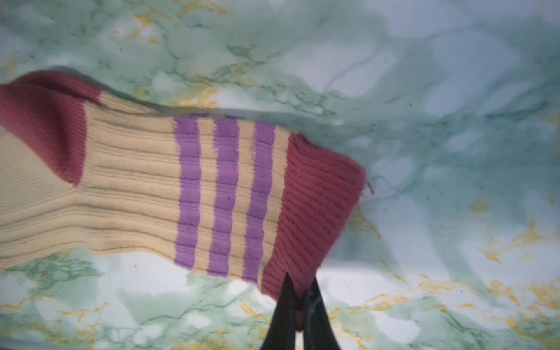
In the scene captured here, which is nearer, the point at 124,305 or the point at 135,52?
the point at 135,52

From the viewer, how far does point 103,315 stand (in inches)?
5.87

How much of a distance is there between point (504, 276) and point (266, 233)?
5.55 inches

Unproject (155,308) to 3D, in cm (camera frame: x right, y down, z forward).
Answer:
(-10.2, 9.5, 14.3)

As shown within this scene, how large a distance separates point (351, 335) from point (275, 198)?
0.103 m

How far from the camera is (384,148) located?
0.107m

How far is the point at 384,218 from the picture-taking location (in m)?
0.114

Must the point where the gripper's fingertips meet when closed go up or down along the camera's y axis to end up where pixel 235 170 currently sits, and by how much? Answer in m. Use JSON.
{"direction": "up", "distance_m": 0.050}

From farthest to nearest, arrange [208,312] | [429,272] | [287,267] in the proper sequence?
[208,312], [429,272], [287,267]

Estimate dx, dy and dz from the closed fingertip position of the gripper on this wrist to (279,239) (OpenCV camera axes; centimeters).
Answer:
(-0.7, -1.5, 1.1)

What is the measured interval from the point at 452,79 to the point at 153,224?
185mm

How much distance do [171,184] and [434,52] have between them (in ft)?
0.514

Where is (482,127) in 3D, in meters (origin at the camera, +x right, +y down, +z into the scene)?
(0.096, -0.021, 0.100)

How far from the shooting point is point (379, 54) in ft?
0.323

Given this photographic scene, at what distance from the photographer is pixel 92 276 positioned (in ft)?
0.469

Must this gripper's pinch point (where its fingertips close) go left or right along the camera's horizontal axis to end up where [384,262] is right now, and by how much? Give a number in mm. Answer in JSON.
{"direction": "right", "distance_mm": 55}

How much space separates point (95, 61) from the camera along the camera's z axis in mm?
113

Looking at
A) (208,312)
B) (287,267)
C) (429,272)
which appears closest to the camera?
(287,267)

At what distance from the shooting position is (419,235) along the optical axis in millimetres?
114

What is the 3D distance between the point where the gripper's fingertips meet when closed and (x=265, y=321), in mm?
66

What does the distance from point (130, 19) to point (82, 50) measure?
0.114 ft

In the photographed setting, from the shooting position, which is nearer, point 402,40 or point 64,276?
point 402,40

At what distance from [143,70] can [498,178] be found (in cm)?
20.3

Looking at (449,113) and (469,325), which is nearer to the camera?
(449,113)

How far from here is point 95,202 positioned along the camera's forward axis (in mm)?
123

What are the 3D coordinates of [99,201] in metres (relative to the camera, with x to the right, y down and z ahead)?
(-0.123, 0.018, 0.122)

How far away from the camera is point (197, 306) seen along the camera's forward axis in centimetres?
13.9
